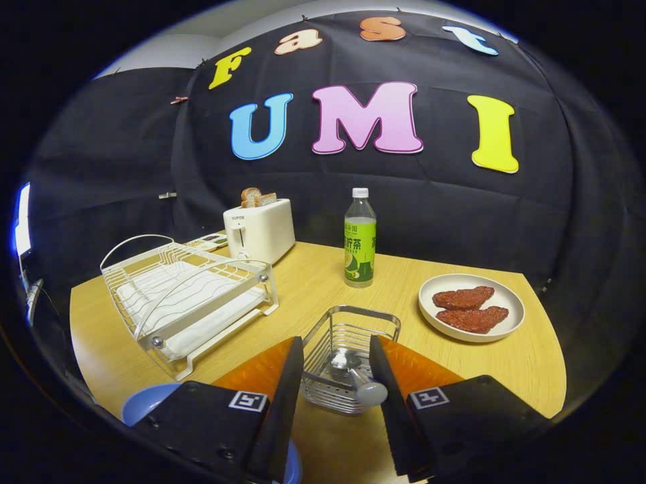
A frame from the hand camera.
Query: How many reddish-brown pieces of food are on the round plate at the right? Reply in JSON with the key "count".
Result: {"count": 2}
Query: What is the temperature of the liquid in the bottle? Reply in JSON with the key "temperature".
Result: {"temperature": "can't tell from the photo"}
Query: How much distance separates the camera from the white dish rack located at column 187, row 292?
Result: roughly 39.1 cm
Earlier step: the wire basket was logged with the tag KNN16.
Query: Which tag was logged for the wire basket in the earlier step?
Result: The tag KNN16
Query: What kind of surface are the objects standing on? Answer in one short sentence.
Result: They are standing on a light wood-coloured table.
